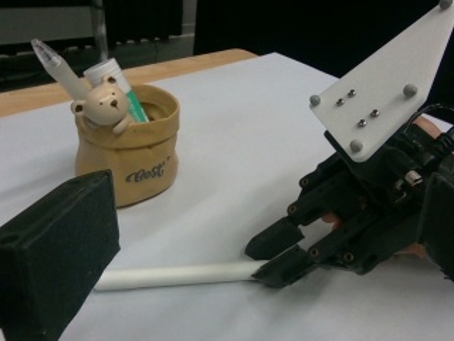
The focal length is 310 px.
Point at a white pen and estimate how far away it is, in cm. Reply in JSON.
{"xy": [57, 67], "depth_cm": 17.5}
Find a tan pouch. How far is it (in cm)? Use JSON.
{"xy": [135, 152], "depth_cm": 22.6}
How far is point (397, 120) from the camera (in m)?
0.142
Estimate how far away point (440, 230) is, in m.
0.079
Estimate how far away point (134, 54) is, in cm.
215.4
